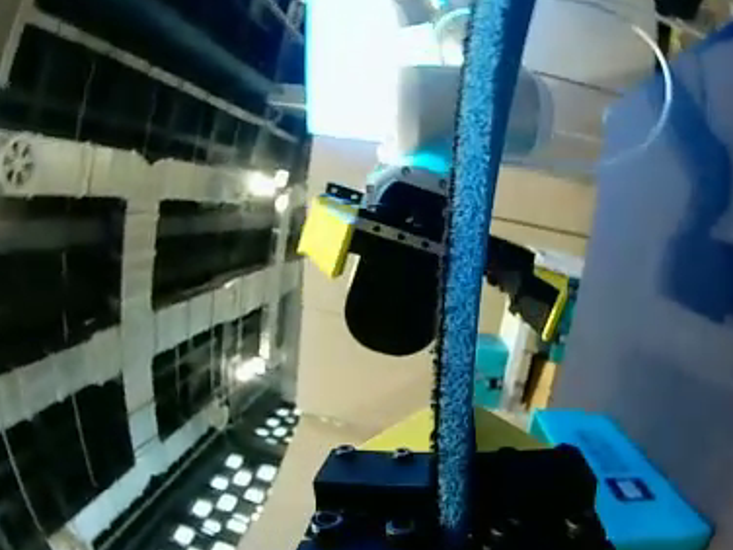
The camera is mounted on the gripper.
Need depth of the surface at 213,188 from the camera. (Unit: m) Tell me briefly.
It's roughly 5.57m from the lens.
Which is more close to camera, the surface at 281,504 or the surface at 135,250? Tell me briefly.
The surface at 281,504 is nearer the lens.
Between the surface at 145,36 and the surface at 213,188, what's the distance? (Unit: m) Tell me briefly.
Straight line: 2.42m.
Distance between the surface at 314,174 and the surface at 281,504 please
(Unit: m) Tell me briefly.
About 1.98m apart.
